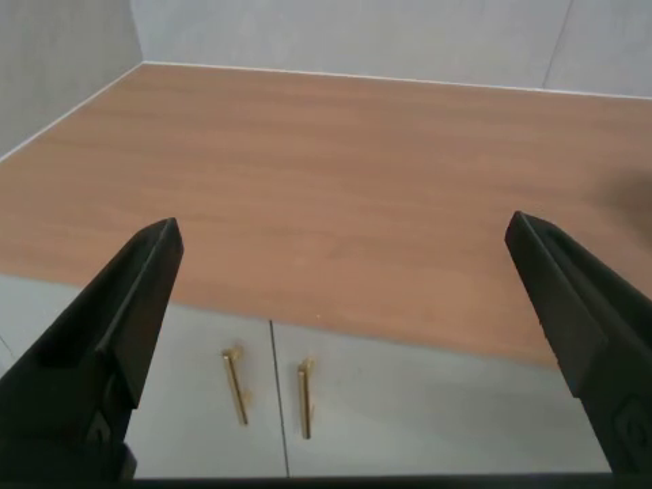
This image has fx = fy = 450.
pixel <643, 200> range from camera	573 mm
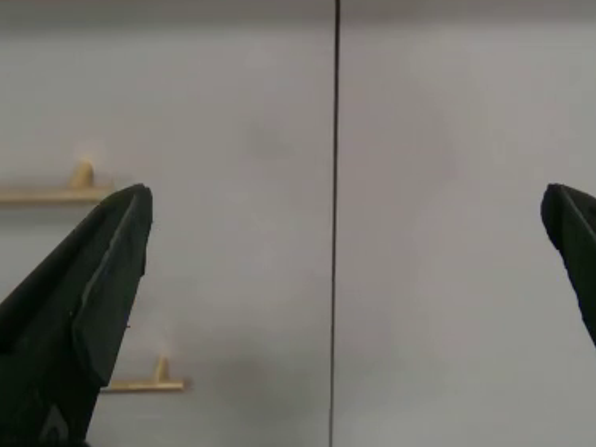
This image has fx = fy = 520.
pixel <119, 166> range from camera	320 mm
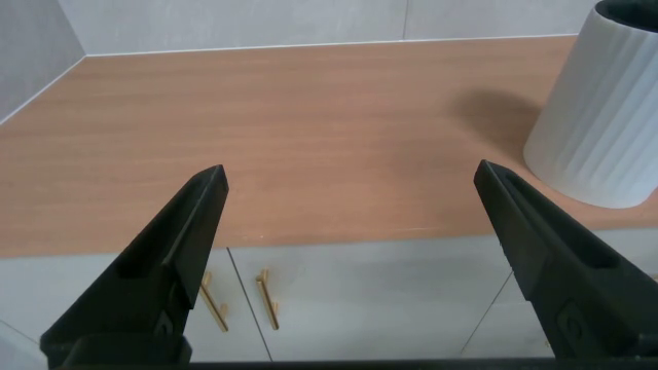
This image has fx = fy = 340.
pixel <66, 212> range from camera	426 mm
